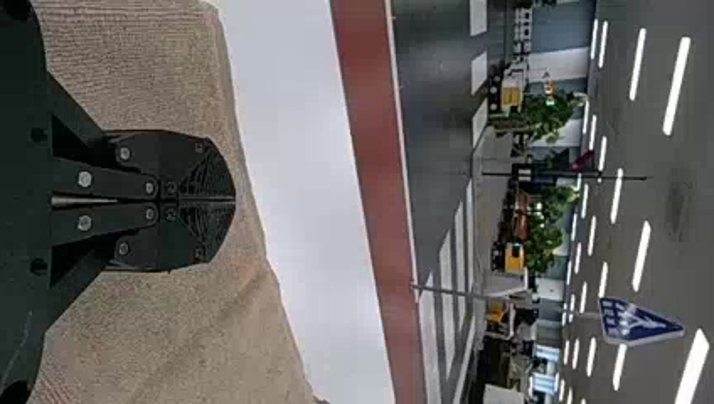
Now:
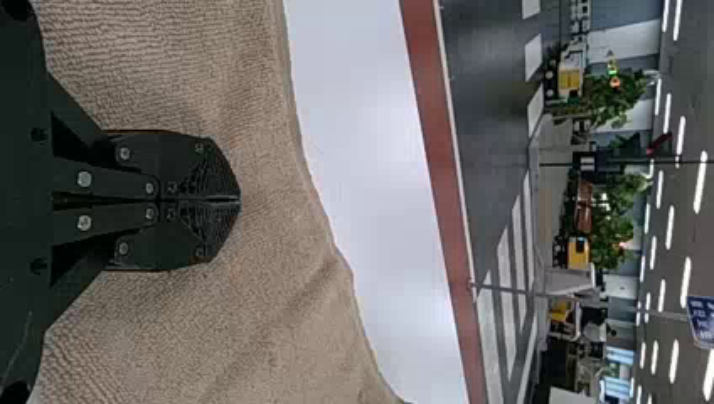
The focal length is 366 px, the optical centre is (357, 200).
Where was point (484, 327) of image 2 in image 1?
[424, 328]
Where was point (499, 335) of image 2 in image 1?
[439, 336]
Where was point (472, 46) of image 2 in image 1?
[422, 57]
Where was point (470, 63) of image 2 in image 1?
[420, 73]
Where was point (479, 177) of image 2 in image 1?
[424, 183]
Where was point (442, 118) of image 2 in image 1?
[390, 124]
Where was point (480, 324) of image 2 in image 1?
[421, 324]
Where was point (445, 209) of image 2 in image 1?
[390, 213]
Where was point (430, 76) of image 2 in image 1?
[380, 83]
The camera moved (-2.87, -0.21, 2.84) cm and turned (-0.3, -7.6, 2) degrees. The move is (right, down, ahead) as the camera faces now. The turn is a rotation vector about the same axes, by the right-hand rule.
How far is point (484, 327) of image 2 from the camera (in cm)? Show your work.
In image 1: (424, 328)
Lens distortion: small
Without the rotation = (424, 328) rotated by (0.3, 7.6, -2) degrees = (480, 327)
Shift in x = 480 − 484 = -4 px, too small to triangulate
Depth by eye ≈ 364.1 cm
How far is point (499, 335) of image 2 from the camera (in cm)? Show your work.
In image 1: (439, 336)
Lens distortion: small
Without the rotation = (439, 336) rotated by (0.3, 7.6, -2) degrees = (497, 335)
Shift in x = 497 − 499 = -2 px, too small to triangulate
Depth by eye ≈ 419.9 cm
